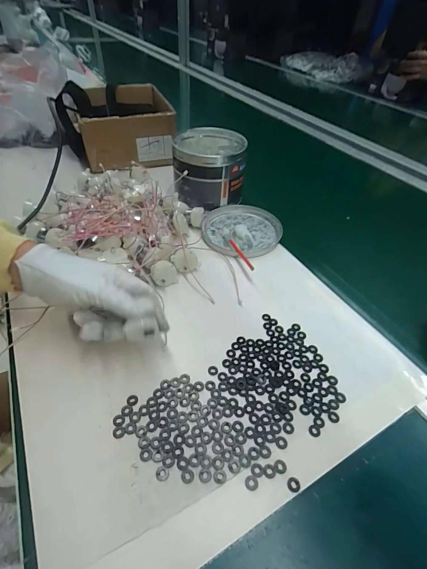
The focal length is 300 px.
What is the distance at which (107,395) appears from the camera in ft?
0.955

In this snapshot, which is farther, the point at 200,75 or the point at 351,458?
the point at 200,75

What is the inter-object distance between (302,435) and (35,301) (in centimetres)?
33.1

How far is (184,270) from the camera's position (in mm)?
413

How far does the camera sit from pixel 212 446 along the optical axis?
0.264 meters

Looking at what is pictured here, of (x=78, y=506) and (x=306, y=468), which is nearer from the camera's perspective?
(x=78, y=506)

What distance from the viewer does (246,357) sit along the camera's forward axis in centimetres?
32.9

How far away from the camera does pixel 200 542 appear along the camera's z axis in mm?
219

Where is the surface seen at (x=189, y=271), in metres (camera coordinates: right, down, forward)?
(-0.033, -0.018, 0.414)

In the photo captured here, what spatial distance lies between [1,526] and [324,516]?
0.264m

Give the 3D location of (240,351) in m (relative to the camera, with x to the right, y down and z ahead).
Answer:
(0.030, 0.075, 0.334)

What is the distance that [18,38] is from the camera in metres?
1.427

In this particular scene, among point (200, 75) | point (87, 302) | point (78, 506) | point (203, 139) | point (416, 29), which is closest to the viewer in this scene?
point (78, 506)

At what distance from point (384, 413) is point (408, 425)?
2.3 centimetres

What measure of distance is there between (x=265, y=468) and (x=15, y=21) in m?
1.981

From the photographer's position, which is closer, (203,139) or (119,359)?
(119,359)

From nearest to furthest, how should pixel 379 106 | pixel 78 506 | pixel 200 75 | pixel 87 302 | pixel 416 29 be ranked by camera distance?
pixel 78 506, pixel 87 302, pixel 416 29, pixel 379 106, pixel 200 75

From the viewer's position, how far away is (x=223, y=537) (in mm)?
222

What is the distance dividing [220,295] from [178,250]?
0.083 m

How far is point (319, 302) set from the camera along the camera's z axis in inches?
15.29

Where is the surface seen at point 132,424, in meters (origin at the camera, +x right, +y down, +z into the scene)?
(-0.075, 0.128, 0.273)

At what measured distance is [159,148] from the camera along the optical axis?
0.617 metres

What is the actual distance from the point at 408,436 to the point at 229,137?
0.506 m
